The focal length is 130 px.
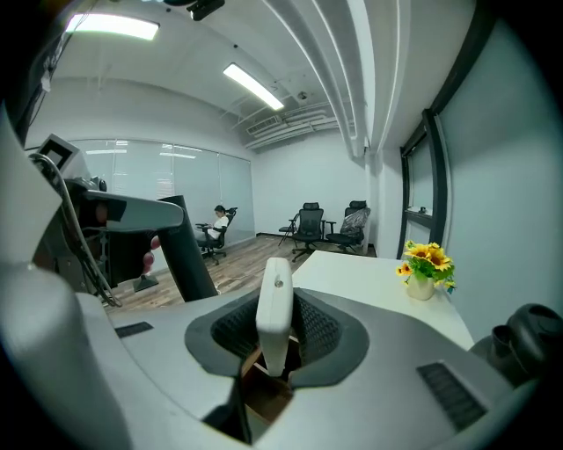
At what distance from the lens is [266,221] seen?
4.003 metres

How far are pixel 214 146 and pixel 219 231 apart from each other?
6.934ft

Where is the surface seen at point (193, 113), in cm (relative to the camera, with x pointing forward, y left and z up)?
(217.1, 197.3, 251.0)

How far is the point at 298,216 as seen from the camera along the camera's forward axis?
3448 millimetres

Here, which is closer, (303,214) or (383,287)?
(383,287)

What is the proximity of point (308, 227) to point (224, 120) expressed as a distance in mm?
3494

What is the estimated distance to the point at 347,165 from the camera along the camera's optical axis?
2.665 metres

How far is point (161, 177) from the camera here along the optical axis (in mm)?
1925

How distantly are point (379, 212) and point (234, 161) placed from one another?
11.870 feet

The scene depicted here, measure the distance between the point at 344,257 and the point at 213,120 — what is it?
12.874 feet

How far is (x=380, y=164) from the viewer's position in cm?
171.7

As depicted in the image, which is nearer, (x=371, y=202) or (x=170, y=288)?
(x=170, y=288)

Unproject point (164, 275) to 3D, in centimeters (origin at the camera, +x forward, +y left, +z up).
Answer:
(180.7, 203.3, -90.3)

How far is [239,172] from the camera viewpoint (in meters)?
3.512

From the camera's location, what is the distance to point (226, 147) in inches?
120.28

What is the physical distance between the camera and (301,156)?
3.154m

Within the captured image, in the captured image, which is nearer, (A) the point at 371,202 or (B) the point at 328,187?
(A) the point at 371,202
